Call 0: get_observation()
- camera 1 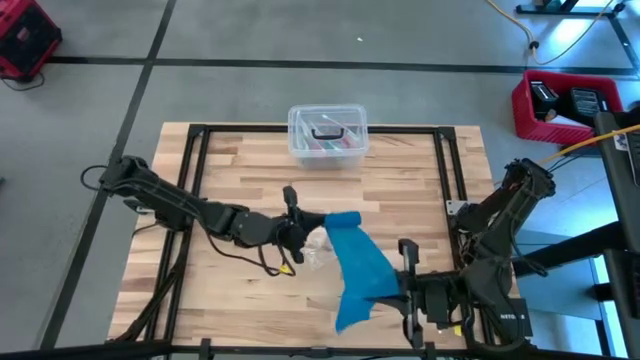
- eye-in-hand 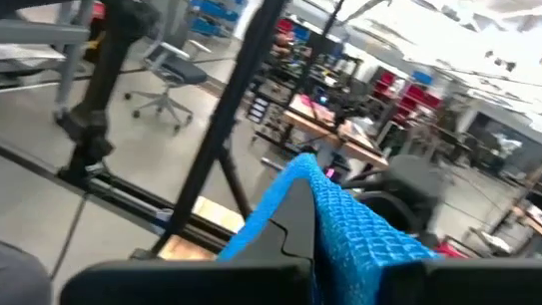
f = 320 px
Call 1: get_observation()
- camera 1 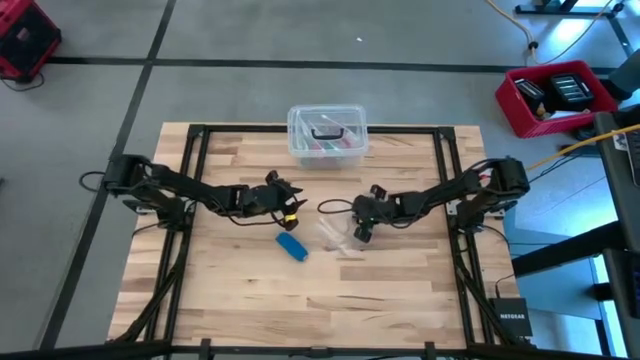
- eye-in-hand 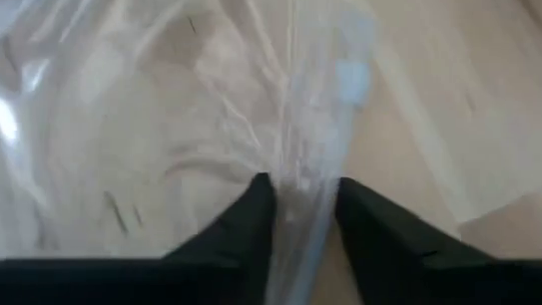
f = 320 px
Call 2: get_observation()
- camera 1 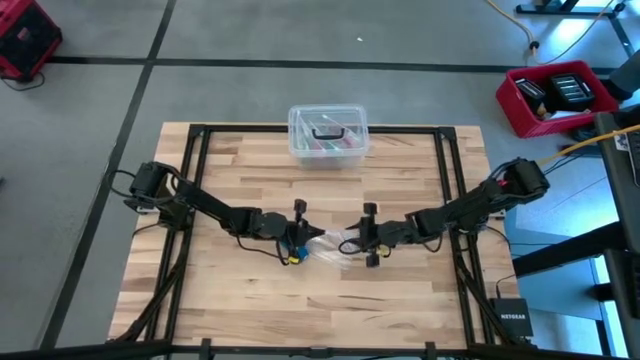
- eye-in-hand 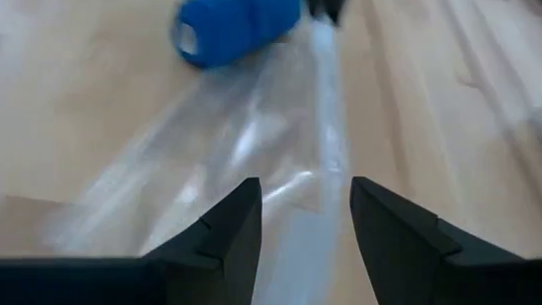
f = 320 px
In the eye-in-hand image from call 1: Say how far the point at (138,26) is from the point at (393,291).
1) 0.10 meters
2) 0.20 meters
1
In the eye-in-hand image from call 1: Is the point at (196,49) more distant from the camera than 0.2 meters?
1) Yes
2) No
2
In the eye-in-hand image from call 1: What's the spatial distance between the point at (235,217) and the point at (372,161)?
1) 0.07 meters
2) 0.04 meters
2
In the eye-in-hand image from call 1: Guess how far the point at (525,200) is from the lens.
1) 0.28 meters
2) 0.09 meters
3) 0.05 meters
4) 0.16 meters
2
